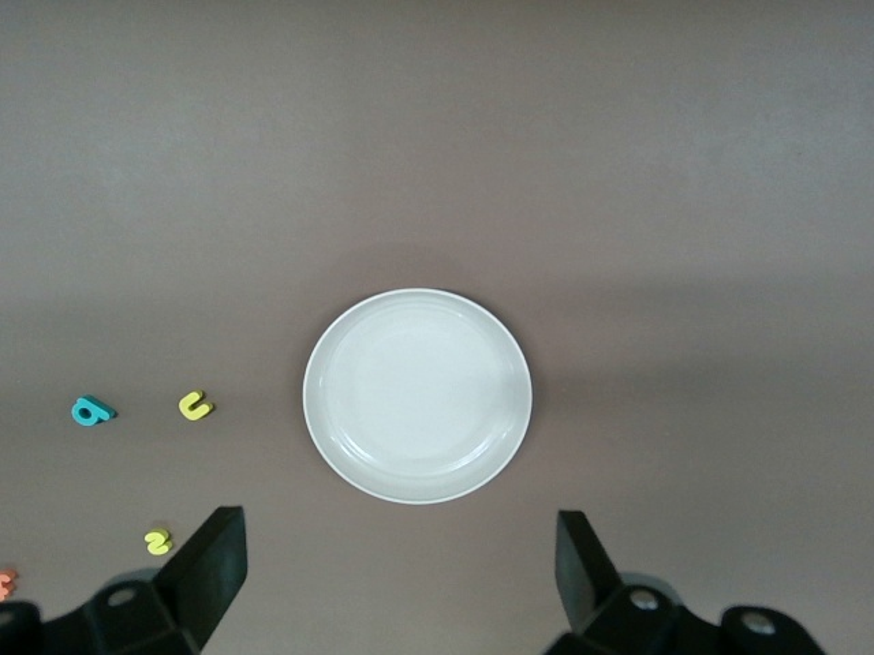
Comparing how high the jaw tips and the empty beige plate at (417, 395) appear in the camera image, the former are lower.
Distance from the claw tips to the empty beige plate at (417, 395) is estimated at 12 in.
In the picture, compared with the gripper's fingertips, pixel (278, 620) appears lower.
